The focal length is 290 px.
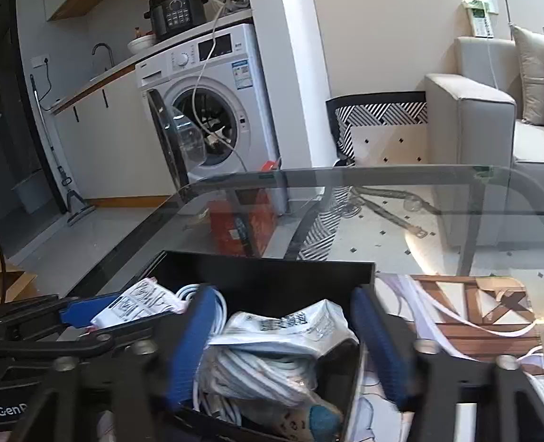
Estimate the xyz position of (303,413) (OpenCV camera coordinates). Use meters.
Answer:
(0.014, 0.093, 0.118)

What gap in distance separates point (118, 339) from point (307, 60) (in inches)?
47.50

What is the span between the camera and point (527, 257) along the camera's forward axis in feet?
0.743

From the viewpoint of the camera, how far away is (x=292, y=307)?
0.689 feet

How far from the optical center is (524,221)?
0.279m

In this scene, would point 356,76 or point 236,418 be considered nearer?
point 236,418

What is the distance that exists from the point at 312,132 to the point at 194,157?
48.8 cm

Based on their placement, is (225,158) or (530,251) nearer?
(530,251)

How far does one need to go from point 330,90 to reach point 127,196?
4.686 ft

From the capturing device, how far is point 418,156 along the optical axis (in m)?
1.420

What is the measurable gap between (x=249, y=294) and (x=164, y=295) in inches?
2.90

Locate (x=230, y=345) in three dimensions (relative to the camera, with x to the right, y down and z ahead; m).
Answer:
(-0.021, 0.061, 0.134)

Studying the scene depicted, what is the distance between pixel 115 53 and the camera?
174.6cm

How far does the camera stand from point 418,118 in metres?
1.311

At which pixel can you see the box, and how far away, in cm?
(271, 274), 20.3 cm

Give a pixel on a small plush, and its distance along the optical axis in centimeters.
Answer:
(314, 417), 11.4 centimeters

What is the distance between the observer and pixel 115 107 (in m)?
1.398

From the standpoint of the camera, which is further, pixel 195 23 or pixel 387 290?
pixel 195 23

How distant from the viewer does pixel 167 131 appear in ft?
2.847

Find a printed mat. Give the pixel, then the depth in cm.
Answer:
(460, 308), 19.9 cm
